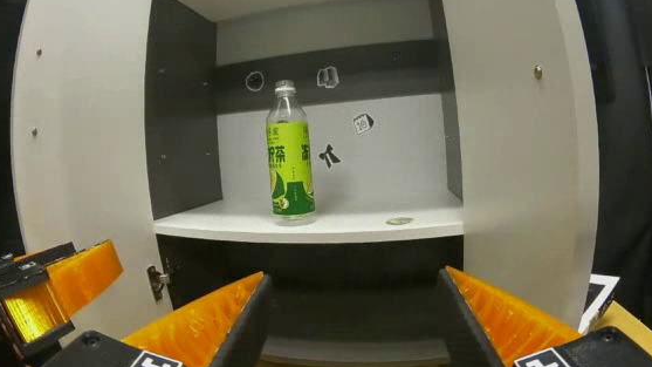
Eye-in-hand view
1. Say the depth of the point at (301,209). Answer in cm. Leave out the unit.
54.5
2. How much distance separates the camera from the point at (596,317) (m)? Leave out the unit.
0.369
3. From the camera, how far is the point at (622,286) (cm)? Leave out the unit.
79.4
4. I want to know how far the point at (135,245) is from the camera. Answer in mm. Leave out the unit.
526
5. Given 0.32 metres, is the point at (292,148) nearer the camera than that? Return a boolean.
false
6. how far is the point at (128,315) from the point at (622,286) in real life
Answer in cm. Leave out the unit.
136.3
